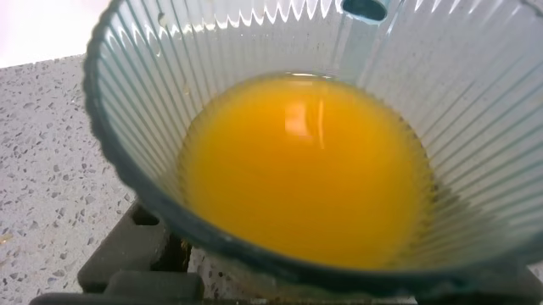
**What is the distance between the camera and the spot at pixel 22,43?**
Approx. 7.5 inches.

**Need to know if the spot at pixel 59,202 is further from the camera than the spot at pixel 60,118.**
No.

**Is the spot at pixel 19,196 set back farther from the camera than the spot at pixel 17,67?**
No.

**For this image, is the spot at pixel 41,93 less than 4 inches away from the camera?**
No.

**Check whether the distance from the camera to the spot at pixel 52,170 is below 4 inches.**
No.

